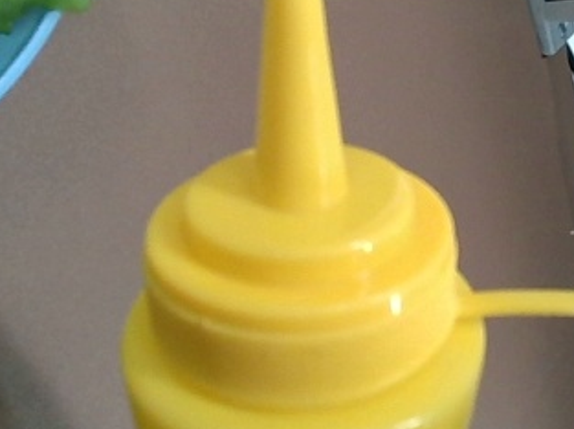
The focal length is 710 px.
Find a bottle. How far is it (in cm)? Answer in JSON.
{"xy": [303, 358], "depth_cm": 7.9}
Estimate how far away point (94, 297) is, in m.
0.21
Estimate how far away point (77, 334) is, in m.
0.21
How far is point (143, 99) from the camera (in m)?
0.22
